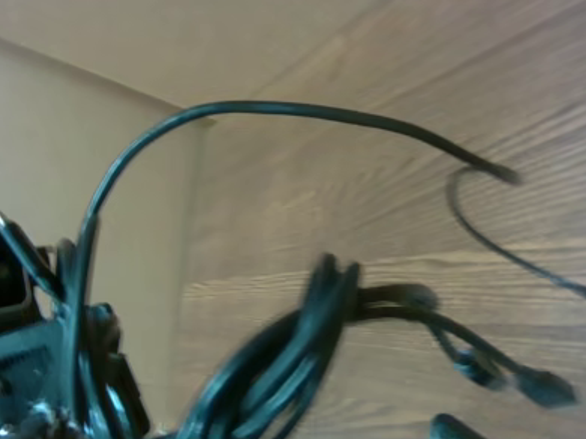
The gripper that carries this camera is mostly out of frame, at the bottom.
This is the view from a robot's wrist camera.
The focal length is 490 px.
<question>What is the fingertip distance to the black plug at pixel (547, 388) (millimeters)? Answer in JSON.</question>
<answer>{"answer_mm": 385}</answer>
